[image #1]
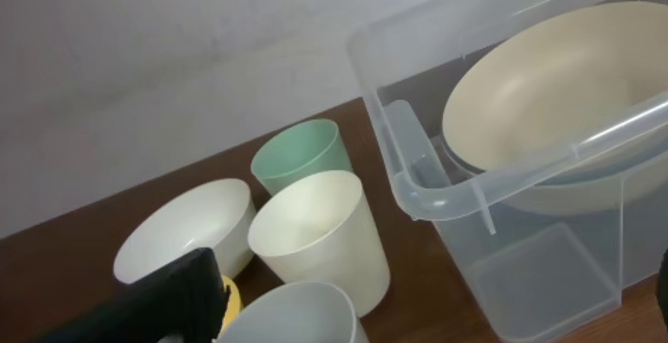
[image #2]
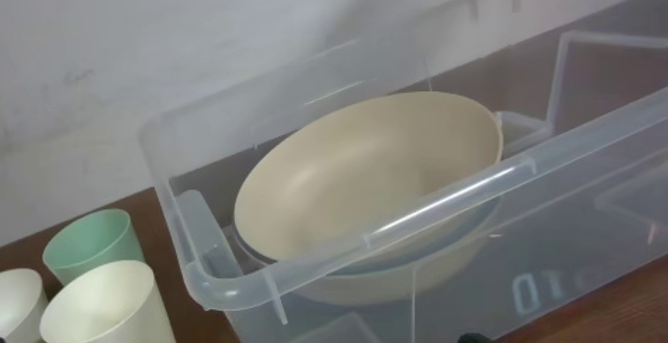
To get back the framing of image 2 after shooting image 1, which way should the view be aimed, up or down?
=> up
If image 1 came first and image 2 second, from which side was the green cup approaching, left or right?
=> right
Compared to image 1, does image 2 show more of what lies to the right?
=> yes
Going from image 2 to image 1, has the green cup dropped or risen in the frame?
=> risen
